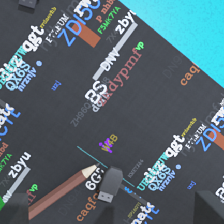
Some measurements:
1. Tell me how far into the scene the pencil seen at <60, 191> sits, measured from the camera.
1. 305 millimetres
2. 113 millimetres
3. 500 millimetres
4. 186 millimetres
4. 186 millimetres
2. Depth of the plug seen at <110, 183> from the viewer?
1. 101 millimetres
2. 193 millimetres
2. 193 millimetres
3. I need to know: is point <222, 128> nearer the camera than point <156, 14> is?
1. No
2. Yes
2. Yes
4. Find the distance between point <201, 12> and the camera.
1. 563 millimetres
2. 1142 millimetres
2. 1142 millimetres
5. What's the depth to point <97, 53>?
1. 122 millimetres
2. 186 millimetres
2. 186 millimetres
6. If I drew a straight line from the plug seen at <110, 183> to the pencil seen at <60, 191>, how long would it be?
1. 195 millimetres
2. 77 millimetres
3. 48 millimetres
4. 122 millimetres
3. 48 millimetres
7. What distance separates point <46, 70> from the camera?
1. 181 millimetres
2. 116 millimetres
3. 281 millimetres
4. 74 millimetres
1. 181 millimetres
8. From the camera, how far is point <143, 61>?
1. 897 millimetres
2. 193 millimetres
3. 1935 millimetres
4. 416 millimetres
2. 193 millimetres
